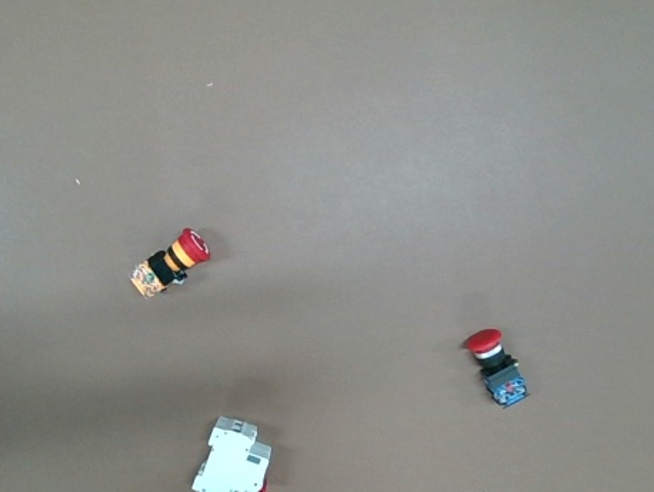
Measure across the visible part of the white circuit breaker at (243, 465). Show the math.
Actual size ≈ 6.0 cm
Edges: (210, 453), (265, 473)
Size in the image = √((265 − 210)² + (473 − 453)²) = 59 px
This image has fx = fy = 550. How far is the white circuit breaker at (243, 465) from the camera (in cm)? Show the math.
Depth = focal length × actual size / size in the image = 550 × 6.0 / 59 = 55.9 cm
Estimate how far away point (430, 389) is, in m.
0.601
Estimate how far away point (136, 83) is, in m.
0.547
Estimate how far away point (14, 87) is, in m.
0.545
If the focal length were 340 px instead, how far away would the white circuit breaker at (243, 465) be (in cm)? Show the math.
Depth = focal length × actual size / size in the image = 340 × 6.0 / 59 = 34.6 cm
